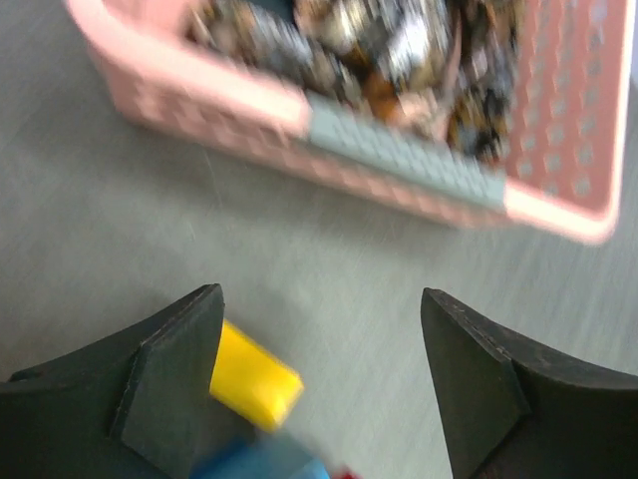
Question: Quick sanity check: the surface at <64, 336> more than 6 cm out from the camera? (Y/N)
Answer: Y

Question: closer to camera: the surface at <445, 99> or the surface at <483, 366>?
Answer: The surface at <483, 366>

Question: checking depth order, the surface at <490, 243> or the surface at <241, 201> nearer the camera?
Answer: The surface at <241, 201>

